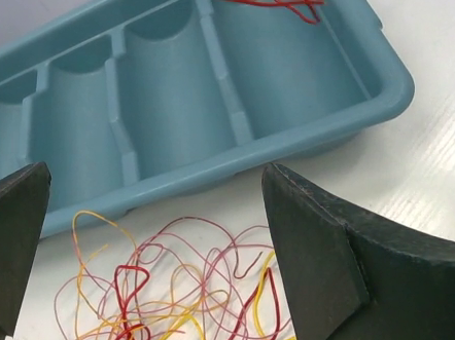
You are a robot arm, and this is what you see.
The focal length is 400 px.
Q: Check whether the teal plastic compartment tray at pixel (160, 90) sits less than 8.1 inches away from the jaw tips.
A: No.
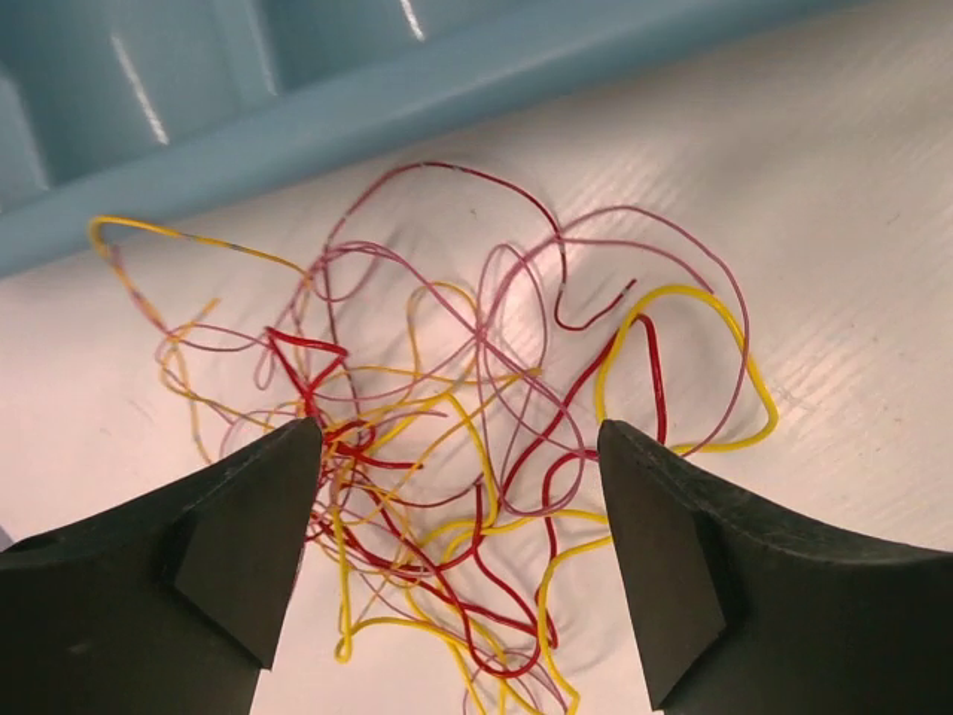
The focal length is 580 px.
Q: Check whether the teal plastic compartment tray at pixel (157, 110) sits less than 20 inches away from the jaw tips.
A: Yes.
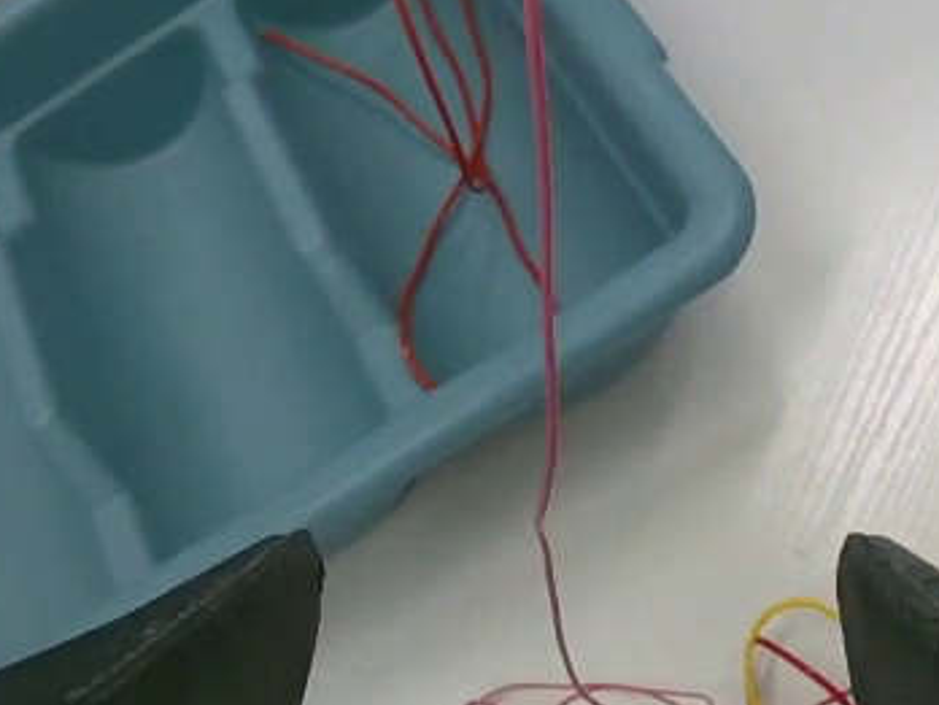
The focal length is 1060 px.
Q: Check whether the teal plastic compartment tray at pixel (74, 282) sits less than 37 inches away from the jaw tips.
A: Yes.
